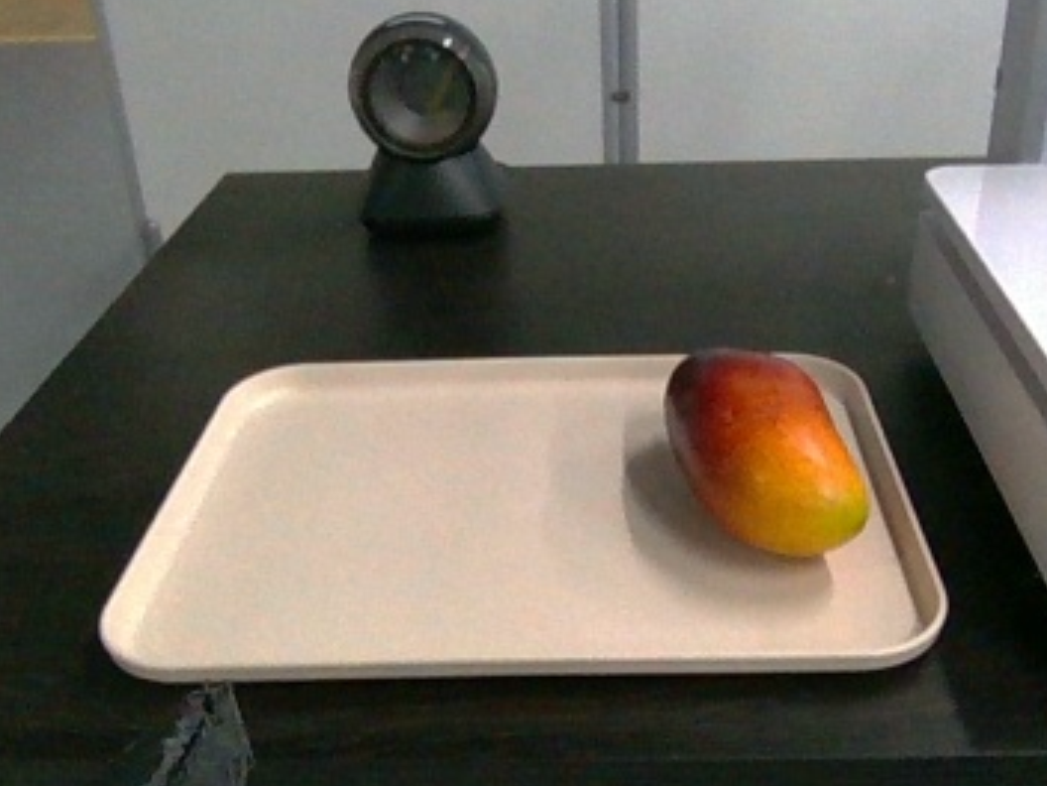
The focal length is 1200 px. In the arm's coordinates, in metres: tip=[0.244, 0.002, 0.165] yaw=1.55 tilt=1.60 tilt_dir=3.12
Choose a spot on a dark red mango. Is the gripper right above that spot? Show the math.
Dark red mango: at (765, 454)
Going straight down, the gripper lands: below the image
Offset right in the image ≈ 0.049 m
Offset up in the image ≈ 0.307 m
Image right, in the arm's axes = (cos(yaw), sin(yaw)) = (cos(1.55), sin(1.55)) = (0.021, 1.000)
Image up, in the arm's axes = (-sin(yaw), cos(yaw)) = (-1.000, 0.021)
Move = offset right · image right + offset up · image up = 0.049 · (0.021, 1.000) + 0.307 · (-1.000, 0.021) = (-0.306, 0.055) m
Target = tip + move = (0.244, 0.002) + (-0.306, 0.055) = (-0.062, 0.057) m
Length of the move = √((-0.306)² + 0.055²) = 0.311 m
Lined up (within 0.02 m)? 0.311 ≥ 0.02, so no
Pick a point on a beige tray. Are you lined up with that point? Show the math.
Beige tray: at (435, 543)
Going straight down, the gripper lands: below the image
Offset right in the image ≈ -0.079 m
Offset up in the image ≈ 0.327 m
Image right, in the arm's axes = (cos(yaw), sin(yaw)) = (cos(1.55), sin(1.55)) = (0.021, 1.000)
Image up, in the arm's axes = (-sin(yaw), cos(yaw)) = (-1.000, 0.021)
Move = offset right · image right + offset up · image up = -0.079 · (0.021, 1.000) + 0.327 · (-1.000, 0.021) = (-0.329, -0.072) m
Target = tip + move = (0.244, 0.002) + (-0.329, -0.072) = (-0.085, -0.070) m
Length of the move = √((-0.329)² + (-0.072)²) = 0.337 m
Lined up (within 0.02 m)? 0.337 ≥ 0.02, so no
